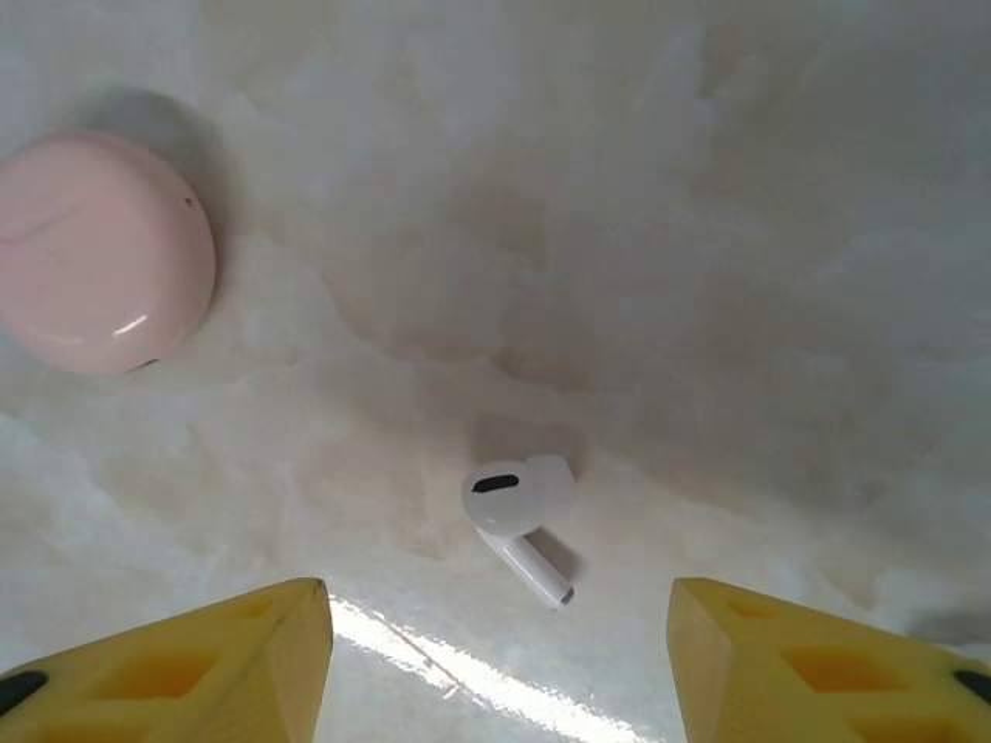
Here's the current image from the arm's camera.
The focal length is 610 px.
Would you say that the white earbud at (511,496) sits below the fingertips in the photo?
No.
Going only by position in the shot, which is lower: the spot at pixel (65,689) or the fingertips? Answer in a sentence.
The spot at pixel (65,689) is lower in the shot.
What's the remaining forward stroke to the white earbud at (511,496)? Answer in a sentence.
The gripper's remaining advance to be level with the white earbud at (511,496) is 2.4 centimetres.
